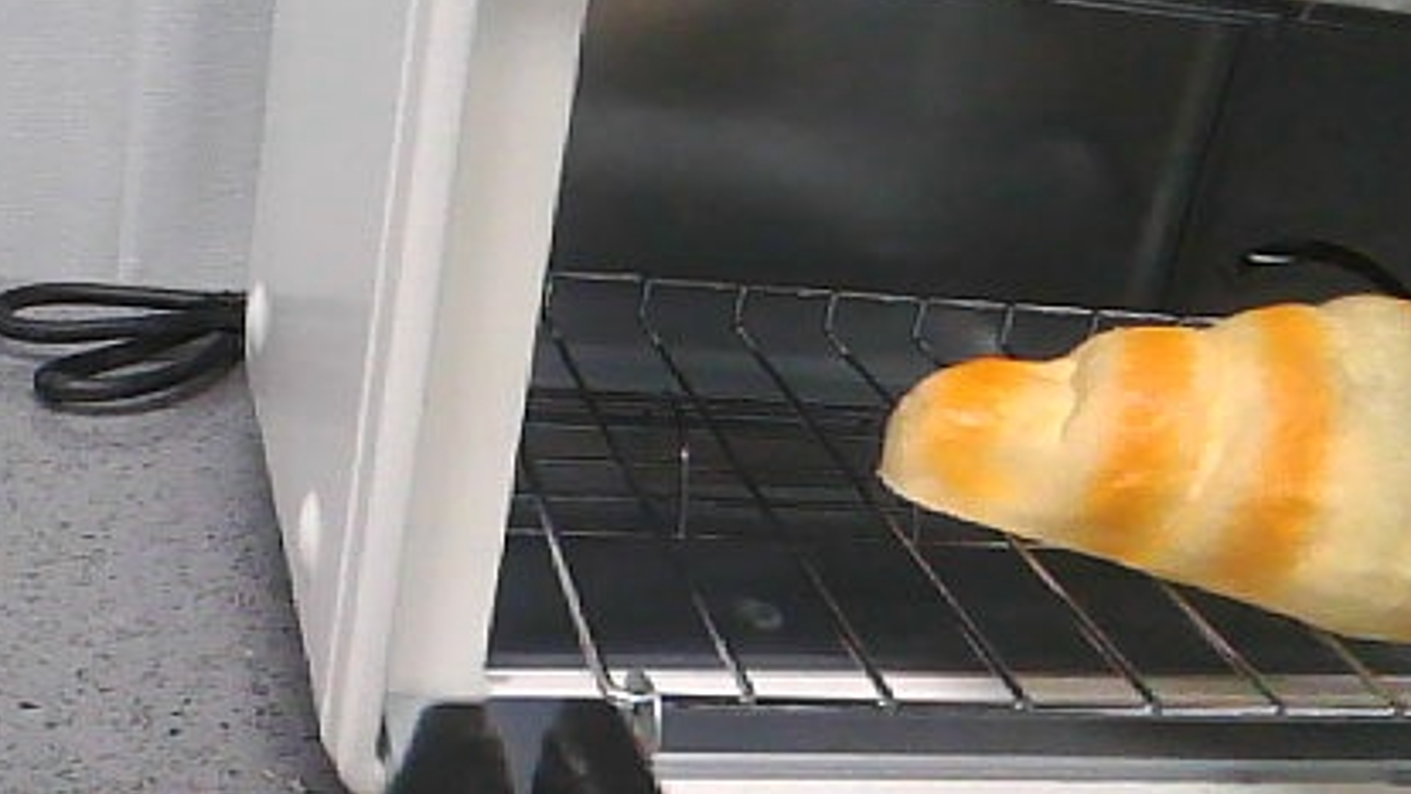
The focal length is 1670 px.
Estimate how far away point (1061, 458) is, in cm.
29.1
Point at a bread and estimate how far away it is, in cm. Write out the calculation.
Position in the image: (1330, 465)
Edges: (1249, 315), (1249, 601)
Size in pixels = 601 - 315 = 286 px
True size: about 5.3 cm
Distance from the camera = focal length * true size / size in pixels = 1670 * 5.3 / 286 = 30.9 cm
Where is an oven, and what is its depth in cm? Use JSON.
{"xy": [724, 93], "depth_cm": 51.1}
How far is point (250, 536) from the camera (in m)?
0.436
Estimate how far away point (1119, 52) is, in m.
0.528
